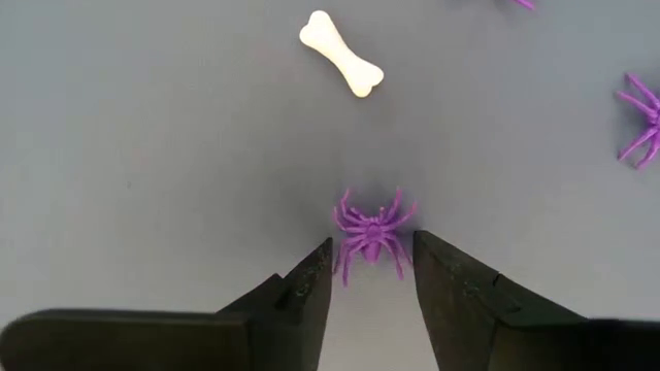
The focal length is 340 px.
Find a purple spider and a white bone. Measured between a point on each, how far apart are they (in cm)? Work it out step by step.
Purple spider: at (371, 232), depth ≈ 10.6 cm
White bone: at (340, 52), depth ≈ 8.9 cm
Difference in the image plane ≈ 5.1 cm
Depth difference = 10.6 - 8.9 = 1.7 cm
Total distance = √(difference in the image plane² + depth difference²) = √(5.1² + 1.7²) = 5.4 cm
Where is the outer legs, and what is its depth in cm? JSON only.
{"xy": [345, 274], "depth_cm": 10.9}
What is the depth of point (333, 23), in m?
0.09
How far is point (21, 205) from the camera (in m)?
0.10
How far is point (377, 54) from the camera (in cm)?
9.4
